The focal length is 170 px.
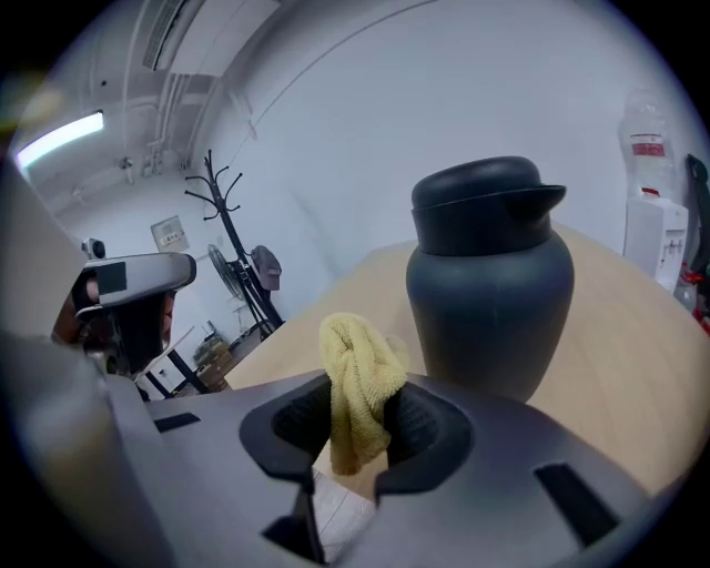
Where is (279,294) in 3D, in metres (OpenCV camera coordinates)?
(-1.052, 0.090, 2.136)

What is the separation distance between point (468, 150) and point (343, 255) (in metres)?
1.067

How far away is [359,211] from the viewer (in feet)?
3.530

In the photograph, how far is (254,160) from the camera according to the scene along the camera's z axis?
1.275m

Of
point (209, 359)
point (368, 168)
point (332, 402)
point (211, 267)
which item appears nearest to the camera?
point (332, 402)

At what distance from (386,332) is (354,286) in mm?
324

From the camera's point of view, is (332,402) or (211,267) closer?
(332,402)

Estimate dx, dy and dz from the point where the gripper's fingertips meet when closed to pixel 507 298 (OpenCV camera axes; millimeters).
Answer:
(89, -47, -31)

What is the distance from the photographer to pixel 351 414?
8.7cm

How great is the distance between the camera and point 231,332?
2.605 m

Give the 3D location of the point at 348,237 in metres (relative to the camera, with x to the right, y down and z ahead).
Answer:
(-0.066, -0.368, 1.219)

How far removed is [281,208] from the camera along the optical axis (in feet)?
4.598

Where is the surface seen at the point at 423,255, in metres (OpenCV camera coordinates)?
(0.050, -0.024, 0.123)

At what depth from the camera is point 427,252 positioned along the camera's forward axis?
0.391 ft

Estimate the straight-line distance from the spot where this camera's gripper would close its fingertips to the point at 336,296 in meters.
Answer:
0.519

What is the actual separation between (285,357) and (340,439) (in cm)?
34.3

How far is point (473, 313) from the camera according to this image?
0.293 feet

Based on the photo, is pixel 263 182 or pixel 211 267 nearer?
pixel 263 182

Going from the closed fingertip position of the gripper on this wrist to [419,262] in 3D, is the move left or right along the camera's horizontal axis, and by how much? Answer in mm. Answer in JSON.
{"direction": "right", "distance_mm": 54}

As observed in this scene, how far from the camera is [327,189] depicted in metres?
1.104

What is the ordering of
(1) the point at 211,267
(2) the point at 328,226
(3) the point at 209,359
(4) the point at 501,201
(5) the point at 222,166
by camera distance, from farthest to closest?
(1) the point at 211,267, (3) the point at 209,359, (5) the point at 222,166, (2) the point at 328,226, (4) the point at 501,201

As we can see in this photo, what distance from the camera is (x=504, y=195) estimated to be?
0.212 feet

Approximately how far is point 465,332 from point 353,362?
74 mm

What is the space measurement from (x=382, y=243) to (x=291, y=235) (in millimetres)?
905

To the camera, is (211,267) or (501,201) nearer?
(501,201)

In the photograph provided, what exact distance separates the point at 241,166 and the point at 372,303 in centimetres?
211.3

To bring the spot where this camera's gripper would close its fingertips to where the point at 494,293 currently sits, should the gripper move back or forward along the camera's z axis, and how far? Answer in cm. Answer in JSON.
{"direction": "back", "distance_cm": 2.7}
